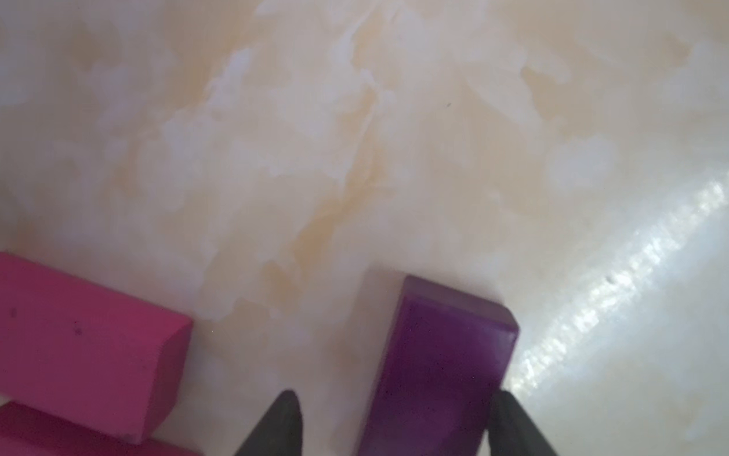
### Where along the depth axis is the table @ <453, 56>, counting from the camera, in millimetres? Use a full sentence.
From where the picture was taken, the table @ <453, 56> is about 95 millimetres away.

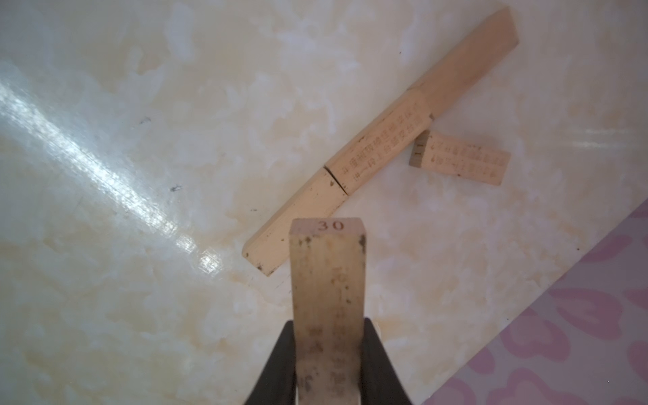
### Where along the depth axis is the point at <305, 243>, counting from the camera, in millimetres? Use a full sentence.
From where the picture was taken, the point at <305, 243> is about 70 millimetres away.

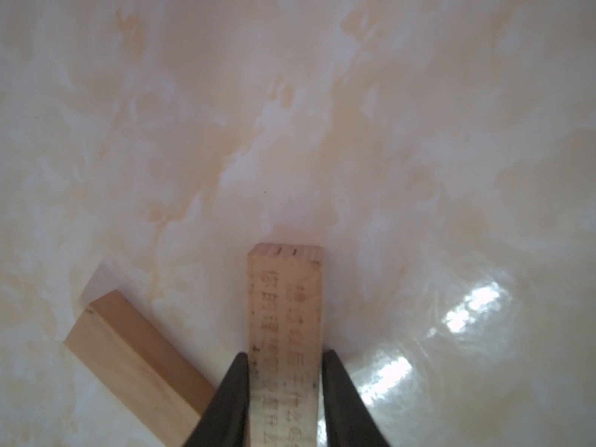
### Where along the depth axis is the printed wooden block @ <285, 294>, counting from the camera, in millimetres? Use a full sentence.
From where the picture was taken, the printed wooden block @ <285, 294> is about 79 millimetres away.

